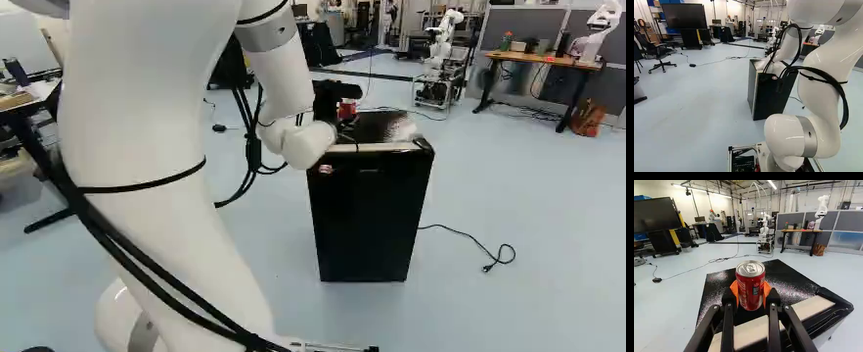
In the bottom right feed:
**Question:** Which sits closer to the camera, the pale strip at column 754, row 332 or the red can at column 750, row 286, in this frame? Reply in plain English.
**Answer:** In the comparison between the pale strip at column 754, row 332 and the red can at column 750, row 286, the closer to the camera is the red can.

**Question:** 5 inches: is the red can at column 750, row 286 wider than that? Yes or no?
**Answer:** no

**Question:** Distance from the pale strip at column 754, row 332 to the red can at column 750, row 286, in inches? Reply in plain English.
**Answer:** The red can at column 750, row 286 and the pale strip at column 754, row 332 sit about 5.9 inches from each other.

